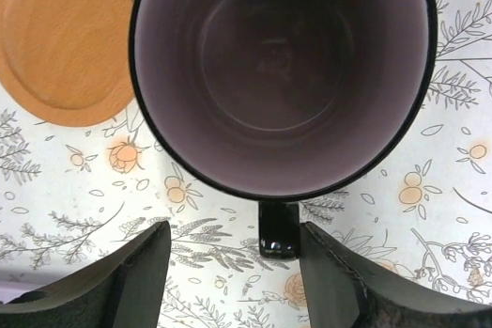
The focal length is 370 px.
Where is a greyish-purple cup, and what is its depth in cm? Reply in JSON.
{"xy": [281, 67], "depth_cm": 18.5}
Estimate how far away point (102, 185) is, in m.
0.23
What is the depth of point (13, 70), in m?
0.20
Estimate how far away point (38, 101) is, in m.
0.21
